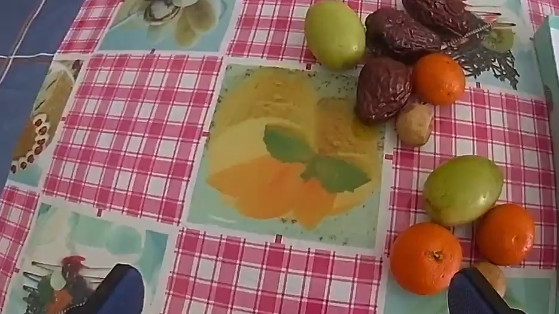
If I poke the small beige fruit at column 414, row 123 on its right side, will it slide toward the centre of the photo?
yes
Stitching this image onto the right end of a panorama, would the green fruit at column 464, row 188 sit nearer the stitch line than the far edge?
no
